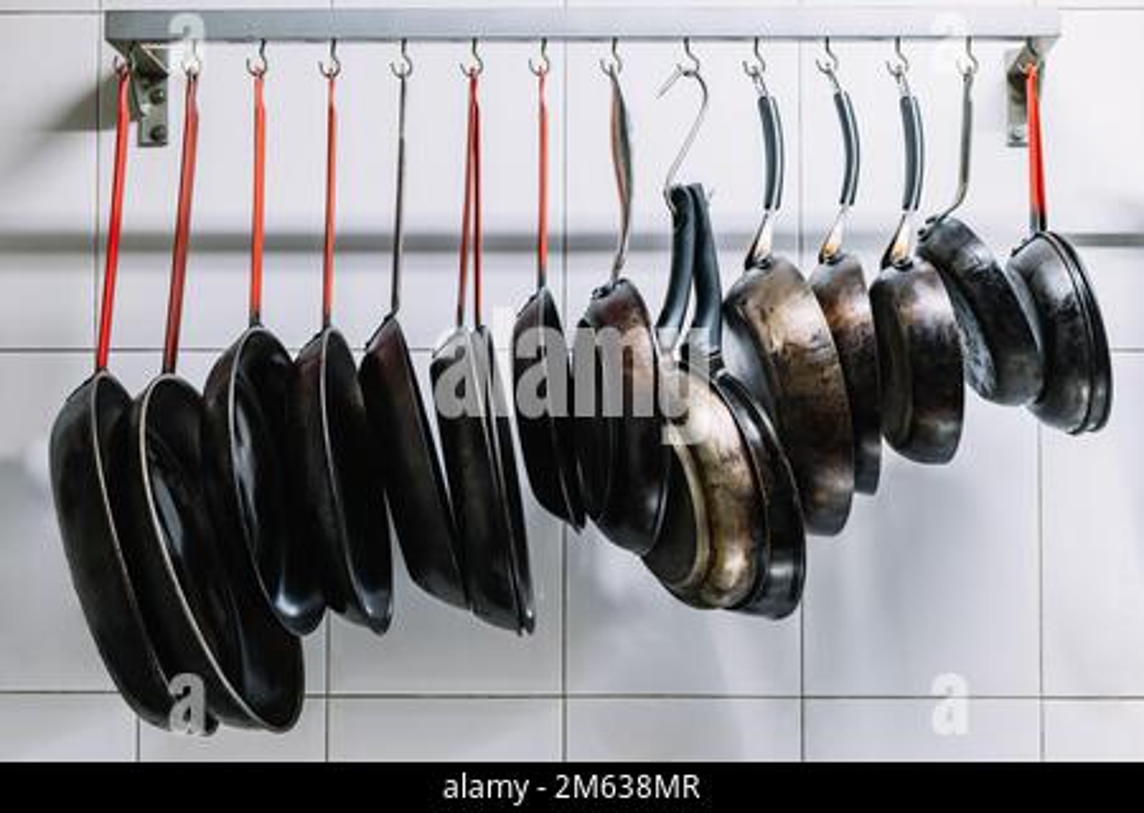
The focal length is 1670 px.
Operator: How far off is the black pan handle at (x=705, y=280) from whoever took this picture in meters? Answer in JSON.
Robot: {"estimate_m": 1.42}
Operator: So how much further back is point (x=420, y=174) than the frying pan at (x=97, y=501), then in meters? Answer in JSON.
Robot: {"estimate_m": 0.26}
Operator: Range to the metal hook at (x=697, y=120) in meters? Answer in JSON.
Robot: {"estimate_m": 1.47}
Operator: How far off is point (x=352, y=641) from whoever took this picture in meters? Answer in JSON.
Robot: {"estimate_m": 1.56}
